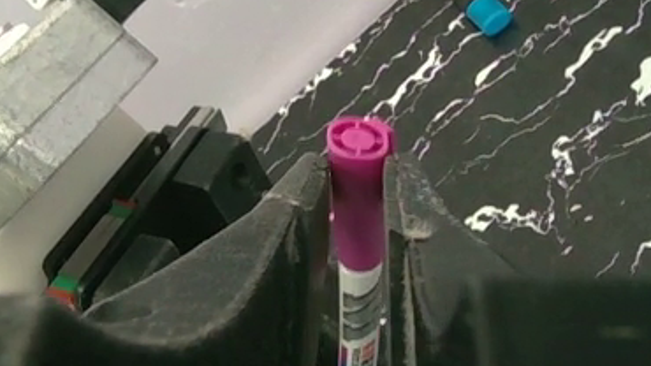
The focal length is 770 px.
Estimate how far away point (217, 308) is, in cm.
7.4
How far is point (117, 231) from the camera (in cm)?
18.7
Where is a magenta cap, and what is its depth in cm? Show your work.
Location: (361, 138)
Edges: (360, 118), (360, 270)
Size in the image = 270 − 118 = 152 px
Actual size ≈ 3.0 cm
Depth = focal length × actual size ÷ size in the image = 770 × 3.0 ÷ 152 = 15.2 cm
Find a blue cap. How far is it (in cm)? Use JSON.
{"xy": [486, 11], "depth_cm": 60.3}
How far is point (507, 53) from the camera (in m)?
0.584
